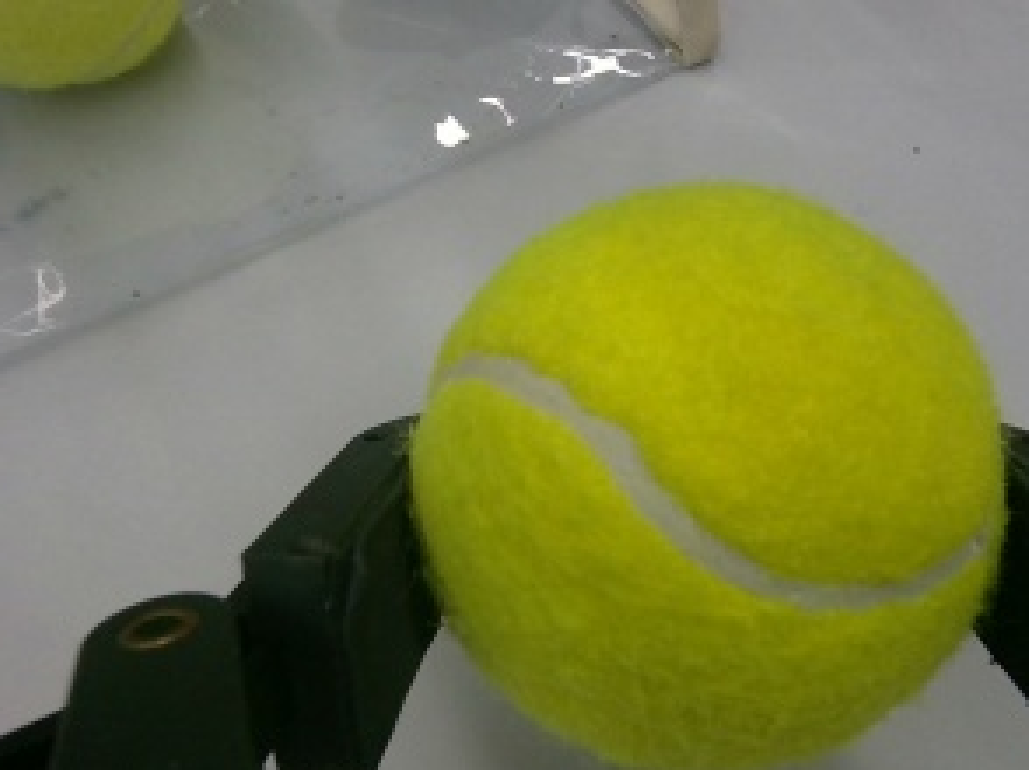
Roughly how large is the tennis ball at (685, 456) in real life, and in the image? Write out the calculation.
Real span ~ 5.5 cm
Endpoints: (502, 272), (917, 688)
Apparent span = sqrt((917 - 502)**2 + (688 - 272)**2) = 588 px
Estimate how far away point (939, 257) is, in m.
0.18
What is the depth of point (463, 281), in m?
0.17
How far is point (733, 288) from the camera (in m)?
0.07
